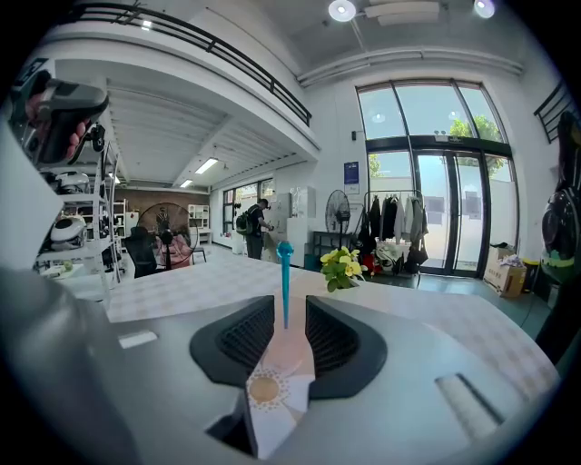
distance camera the spot at pixel (x=192, y=270)
(in metres) Format: JSON
=> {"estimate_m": 0.51}
how far away is the spot at pixel (x=386, y=120) from the camera in this shot
(in metres) Format: JSON
=> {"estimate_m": 2.17}
Would the spot at pixel (x=379, y=124) be more than 1 m from the camera in this shot? Format: JSON
=> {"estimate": true}
Depth of the spot at pixel (x=278, y=111) from the viewer in metres? Format: JSON
=> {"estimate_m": 1.70}
